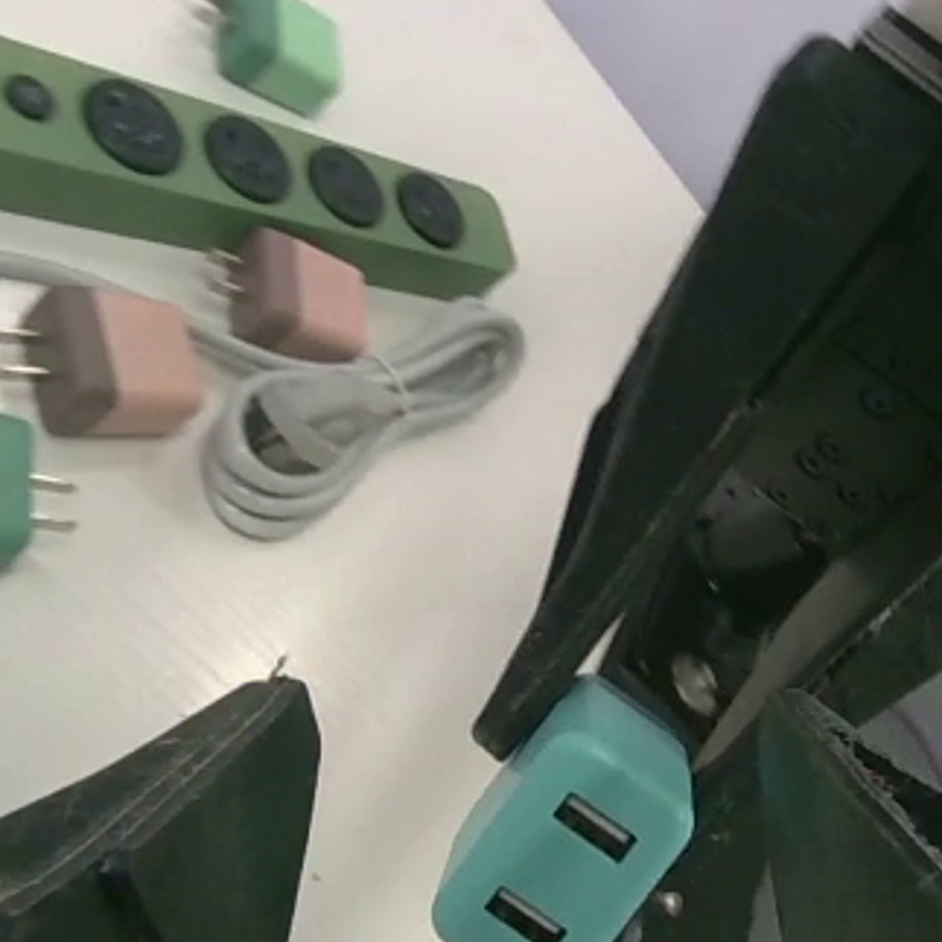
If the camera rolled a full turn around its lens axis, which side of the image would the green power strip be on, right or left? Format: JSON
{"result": "left"}

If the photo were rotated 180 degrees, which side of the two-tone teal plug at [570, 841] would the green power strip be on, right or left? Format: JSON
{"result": "right"}

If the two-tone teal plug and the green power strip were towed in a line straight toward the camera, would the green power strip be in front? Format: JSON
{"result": "no"}

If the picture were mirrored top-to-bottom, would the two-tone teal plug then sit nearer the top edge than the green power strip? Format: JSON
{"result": "yes"}

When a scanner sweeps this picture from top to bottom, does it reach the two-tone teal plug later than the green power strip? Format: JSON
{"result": "yes"}

